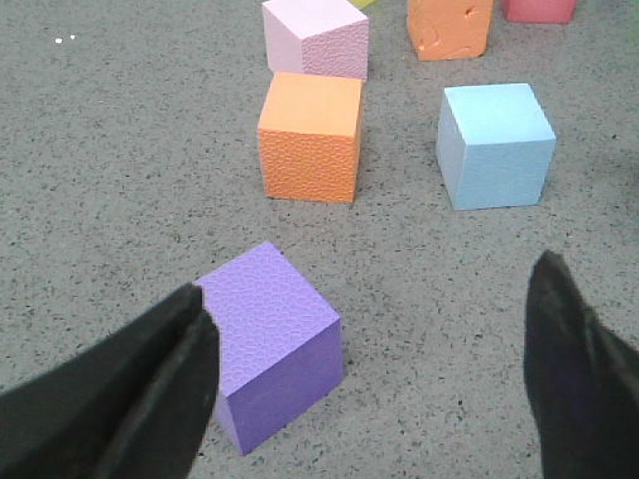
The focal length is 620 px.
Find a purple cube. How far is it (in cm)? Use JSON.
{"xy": [280, 330], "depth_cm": 27.5}
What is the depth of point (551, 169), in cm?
44.6
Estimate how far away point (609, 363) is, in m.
0.086
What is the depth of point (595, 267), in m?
0.384
